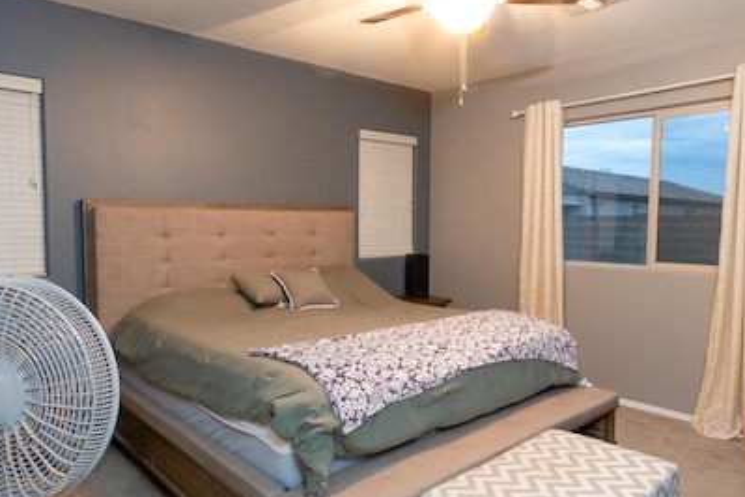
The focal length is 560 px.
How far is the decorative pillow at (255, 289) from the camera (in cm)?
337.1
